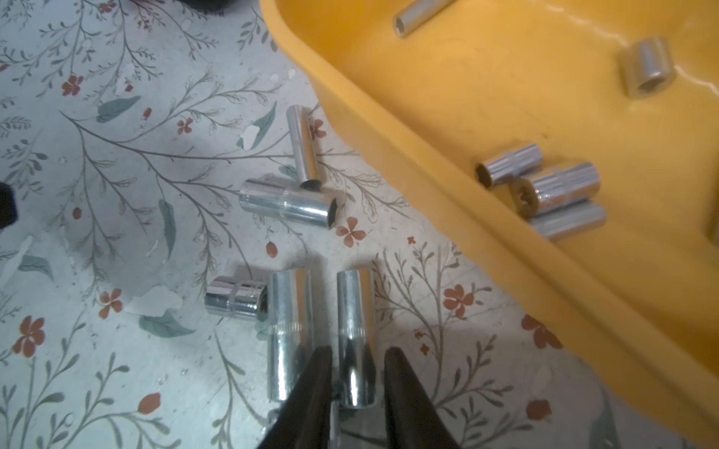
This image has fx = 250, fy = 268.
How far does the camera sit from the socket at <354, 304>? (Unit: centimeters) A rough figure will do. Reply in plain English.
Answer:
It's about 11 centimetres away.
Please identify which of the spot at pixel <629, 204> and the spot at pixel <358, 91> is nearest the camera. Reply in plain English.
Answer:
The spot at pixel <358, 91>, by the look of it.
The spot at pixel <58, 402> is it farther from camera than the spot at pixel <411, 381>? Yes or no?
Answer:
yes
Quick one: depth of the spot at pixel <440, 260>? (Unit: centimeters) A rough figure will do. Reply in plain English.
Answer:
I'd say 12 centimetres.
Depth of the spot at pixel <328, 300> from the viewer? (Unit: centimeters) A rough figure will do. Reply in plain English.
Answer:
12 centimetres.
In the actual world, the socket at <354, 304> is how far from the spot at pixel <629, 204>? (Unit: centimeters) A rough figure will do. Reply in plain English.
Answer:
Straight line: 13 centimetres.
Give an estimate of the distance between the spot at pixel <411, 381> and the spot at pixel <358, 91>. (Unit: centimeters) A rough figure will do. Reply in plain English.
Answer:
roughly 8 centimetres
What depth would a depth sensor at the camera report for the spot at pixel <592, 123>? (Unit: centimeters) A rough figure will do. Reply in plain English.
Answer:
Roughly 13 centimetres.
